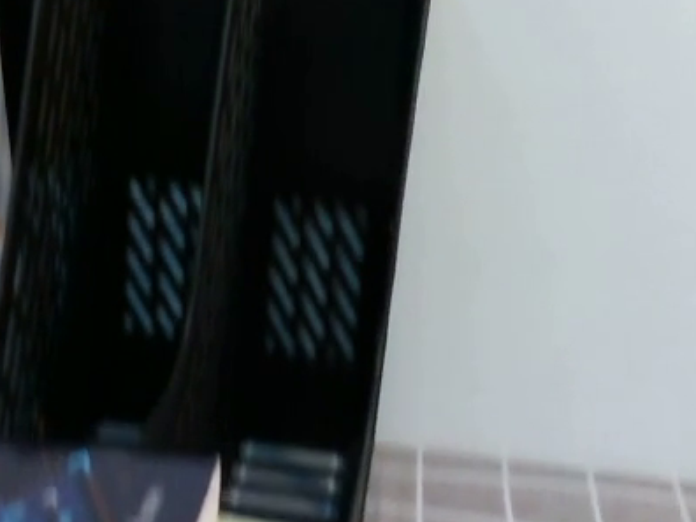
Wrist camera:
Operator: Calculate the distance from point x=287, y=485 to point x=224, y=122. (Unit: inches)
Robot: 9 in.
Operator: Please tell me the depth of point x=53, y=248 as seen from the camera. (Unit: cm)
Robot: 48 cm.
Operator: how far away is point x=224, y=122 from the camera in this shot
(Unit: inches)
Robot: 18 in.
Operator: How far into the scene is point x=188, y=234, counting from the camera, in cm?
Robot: 56 cm.
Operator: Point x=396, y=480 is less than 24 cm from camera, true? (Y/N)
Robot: N.
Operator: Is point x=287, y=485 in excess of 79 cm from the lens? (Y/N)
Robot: N.
